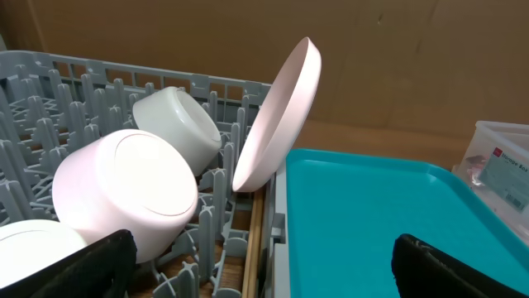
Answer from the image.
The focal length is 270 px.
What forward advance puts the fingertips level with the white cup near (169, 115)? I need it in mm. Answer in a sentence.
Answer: In the gripper's forward direction, the gap from the tips to the white cup near (169, 115) measures 203 millimetres.
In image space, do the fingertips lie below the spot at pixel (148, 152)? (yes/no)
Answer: Yes.
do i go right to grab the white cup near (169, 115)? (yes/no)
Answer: no
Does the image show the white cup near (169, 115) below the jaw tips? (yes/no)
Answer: No.
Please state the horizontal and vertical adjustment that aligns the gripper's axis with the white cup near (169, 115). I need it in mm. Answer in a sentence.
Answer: The sideways and vertical offset from the gripper's axis to the white cup near (169, 115) is 102 millimetres to the left and 21 millimetres down.
